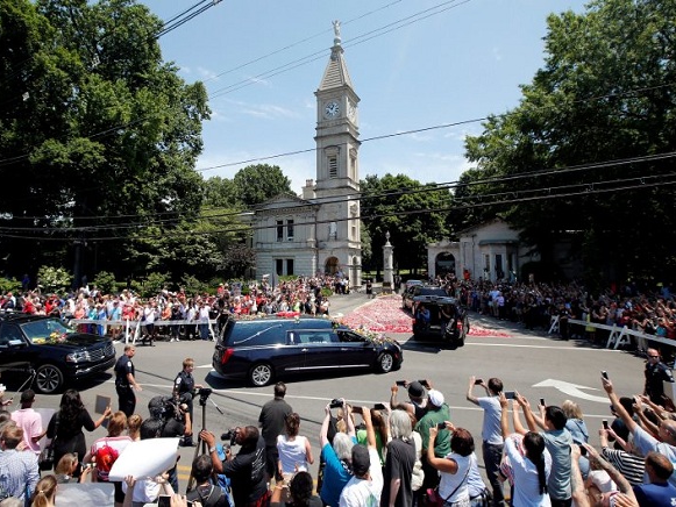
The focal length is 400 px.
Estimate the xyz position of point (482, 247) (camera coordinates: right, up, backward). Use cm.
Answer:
(1409, 63, -3923)

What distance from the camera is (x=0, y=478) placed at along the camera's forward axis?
12.6 ft

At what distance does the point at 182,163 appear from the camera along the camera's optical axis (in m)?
38.0

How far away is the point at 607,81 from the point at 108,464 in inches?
1074

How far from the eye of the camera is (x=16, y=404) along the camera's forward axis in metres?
9.00

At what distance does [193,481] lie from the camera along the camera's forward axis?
3.90m

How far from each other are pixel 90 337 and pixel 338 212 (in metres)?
40.4

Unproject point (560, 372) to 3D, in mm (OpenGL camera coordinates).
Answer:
(6841, -3676, -12427)

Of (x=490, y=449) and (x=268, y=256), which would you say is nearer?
(x=490, y=449)

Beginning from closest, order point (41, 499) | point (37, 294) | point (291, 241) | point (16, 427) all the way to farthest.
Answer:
1. point (41, 499)
2. point (16, 427)
3. point (37, 294)
4. point (291, 241)

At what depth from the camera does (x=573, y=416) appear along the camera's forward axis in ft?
16.8

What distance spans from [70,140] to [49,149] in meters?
1.73

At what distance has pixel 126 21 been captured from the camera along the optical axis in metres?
31.7

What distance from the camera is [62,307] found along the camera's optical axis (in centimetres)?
1891

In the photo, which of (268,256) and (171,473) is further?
(268,256)

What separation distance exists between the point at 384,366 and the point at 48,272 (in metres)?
29.0

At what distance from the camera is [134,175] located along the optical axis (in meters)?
32.0

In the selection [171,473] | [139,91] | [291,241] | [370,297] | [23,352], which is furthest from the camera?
[291,241]

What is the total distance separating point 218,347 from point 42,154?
24.6m

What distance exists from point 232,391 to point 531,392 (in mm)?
7750

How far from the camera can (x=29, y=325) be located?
10.4 meters

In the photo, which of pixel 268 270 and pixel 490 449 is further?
pixel 268 270

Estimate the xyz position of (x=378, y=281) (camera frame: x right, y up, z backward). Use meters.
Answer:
(6.53, -4.60, -64.21)
